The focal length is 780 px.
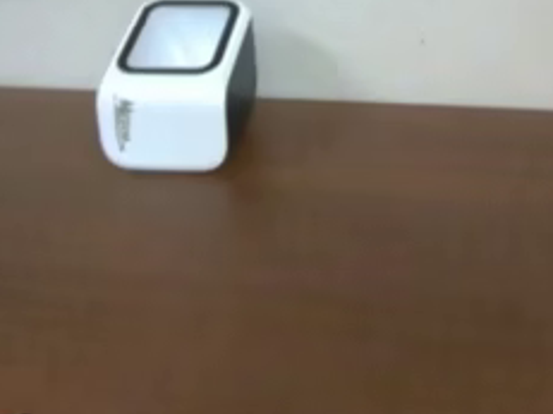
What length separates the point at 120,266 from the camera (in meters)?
0.46

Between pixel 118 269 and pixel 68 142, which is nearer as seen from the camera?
pixel 118 269

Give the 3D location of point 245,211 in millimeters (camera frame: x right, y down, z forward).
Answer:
(-17, 3, 504)

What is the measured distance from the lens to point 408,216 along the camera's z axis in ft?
1.58

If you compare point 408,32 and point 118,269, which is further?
point 408,32

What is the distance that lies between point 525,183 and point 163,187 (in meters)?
0.24

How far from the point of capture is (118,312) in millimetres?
427

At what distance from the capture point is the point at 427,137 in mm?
574

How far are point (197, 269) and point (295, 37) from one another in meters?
0.26

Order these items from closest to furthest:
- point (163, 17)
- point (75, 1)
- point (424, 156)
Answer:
point (424, 156)
point (163, 17)
point (75, 1)

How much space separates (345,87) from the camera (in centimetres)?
64.5

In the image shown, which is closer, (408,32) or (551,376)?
(551,376)

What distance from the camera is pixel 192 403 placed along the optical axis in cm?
36.0

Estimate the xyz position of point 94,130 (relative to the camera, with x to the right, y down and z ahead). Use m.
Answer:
(-0.139, -0.061, 0.640)

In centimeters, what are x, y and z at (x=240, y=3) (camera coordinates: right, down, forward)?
(-2.5, -15.5, 59.8)

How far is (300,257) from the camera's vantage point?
45.3 cm

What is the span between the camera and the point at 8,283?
46.1 cm

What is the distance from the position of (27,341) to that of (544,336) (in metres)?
0.26

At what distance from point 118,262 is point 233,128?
0.14 meters

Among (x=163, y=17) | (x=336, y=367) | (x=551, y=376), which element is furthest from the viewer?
(x=163, y=17)

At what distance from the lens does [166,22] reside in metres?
0.59

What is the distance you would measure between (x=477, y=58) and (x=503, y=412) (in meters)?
0.35

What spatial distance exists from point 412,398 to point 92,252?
225mm
